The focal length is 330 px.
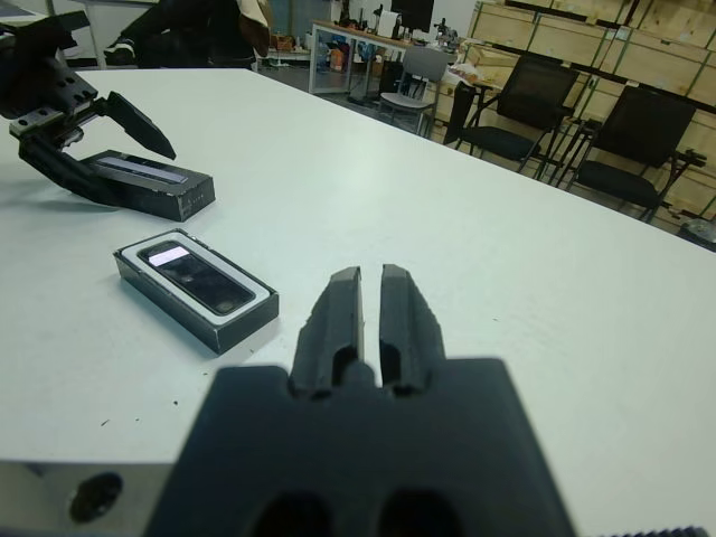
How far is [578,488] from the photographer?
0.588ft

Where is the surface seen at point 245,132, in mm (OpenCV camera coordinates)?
(-189, -236, 506)

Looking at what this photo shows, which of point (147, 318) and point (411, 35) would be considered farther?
point (411, 35)

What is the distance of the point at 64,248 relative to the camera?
0.807 feet

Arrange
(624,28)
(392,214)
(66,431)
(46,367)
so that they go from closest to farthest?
1. (66,431)
2. (46,367)
3. (392,214)
4. (624,28)

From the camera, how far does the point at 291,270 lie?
277 millimetres

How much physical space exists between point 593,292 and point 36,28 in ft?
1.764

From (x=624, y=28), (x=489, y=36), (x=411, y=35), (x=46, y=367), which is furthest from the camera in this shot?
(x=411, y=35)

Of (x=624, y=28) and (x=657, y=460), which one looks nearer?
(x=657, y=460)

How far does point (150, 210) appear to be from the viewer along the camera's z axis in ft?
0.971

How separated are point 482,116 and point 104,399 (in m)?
2.907

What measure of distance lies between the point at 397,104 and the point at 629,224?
2.211m

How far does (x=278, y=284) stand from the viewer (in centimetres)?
26.0

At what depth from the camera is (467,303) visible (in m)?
0.284

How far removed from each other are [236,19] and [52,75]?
2.123 metres

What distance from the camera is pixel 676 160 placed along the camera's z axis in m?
2.020

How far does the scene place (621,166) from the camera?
2261 millimetres

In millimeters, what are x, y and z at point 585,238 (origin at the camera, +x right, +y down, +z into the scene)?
(283, -63, 434)

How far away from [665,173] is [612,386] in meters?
2.715

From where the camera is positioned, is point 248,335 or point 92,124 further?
point 92,124

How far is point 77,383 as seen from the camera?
0.172 meters

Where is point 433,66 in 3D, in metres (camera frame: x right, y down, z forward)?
(0.491, -1.690, 2.537)

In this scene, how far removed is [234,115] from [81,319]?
0.477 m
